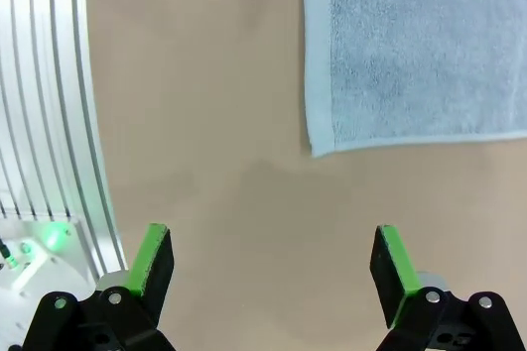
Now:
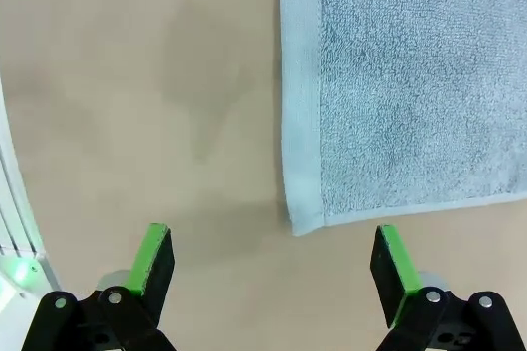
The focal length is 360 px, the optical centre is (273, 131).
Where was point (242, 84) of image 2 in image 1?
[278, 41]
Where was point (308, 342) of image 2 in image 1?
[323, 264]
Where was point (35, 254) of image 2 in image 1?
[69, 218]
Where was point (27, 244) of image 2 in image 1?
[62, 209]
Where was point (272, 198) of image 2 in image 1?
[297, 126]
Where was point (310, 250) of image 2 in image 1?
[324, 171]
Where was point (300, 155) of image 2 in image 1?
[317, 93]
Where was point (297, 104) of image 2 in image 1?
[315, 56]
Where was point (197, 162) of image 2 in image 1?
[243, 97]
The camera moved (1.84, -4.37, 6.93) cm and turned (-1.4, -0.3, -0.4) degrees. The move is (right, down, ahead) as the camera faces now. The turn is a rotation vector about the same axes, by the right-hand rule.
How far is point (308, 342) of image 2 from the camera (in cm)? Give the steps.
Same point in image 1: (323, 264)
Lens distortion: too large to triangulate
Estimated depth: about 22.4 cm
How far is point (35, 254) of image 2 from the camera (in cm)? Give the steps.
Same point in image 1: (69, 218)
Lens distortion: too large to triangulate
Estimated depth: about 34.7 cm
